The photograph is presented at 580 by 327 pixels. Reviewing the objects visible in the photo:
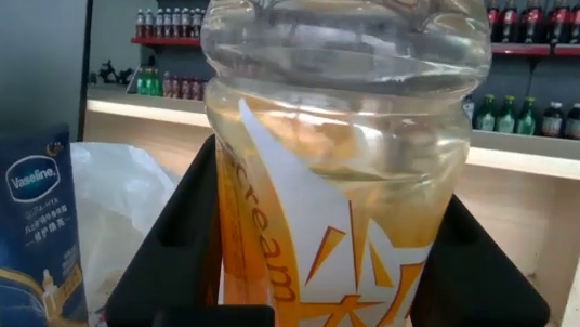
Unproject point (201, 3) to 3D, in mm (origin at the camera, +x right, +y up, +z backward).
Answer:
(-477, 861, -1847)

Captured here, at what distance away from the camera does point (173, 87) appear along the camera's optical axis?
1978 millimetres

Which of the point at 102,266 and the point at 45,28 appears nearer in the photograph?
the point at 102,266

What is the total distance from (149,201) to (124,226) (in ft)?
0.134

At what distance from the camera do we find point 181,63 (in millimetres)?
1987

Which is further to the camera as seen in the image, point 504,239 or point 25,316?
point 504,239

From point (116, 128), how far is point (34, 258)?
455mm

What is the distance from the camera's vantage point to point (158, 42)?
1866mm

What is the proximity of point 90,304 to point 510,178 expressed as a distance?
0.489 meters

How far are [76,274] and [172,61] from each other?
1.907 meters

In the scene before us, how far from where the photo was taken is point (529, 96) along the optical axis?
1.489 m

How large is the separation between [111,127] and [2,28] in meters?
0.226

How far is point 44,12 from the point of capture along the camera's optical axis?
53.1 centimetres

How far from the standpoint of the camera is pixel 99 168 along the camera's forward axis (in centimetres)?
32.9

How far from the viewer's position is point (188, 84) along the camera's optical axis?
194.9cm

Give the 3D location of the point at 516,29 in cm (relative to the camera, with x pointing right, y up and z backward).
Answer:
(91.1, 53.9, -141.2)

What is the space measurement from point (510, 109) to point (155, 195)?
1574mm

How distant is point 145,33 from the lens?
74.35 inches

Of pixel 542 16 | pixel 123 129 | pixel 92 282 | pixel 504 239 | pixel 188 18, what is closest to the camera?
pixel 92 282

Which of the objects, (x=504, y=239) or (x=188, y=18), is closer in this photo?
(x=504, y=239)

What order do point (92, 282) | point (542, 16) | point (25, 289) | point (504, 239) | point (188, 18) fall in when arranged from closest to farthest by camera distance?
point (25, 289) → point (92, 282) → point (504, 239) → point (542, 16) → point (188, 18)

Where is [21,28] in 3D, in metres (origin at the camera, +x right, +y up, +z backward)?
(-0.433, 0.217, -0.541)

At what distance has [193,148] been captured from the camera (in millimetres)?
628
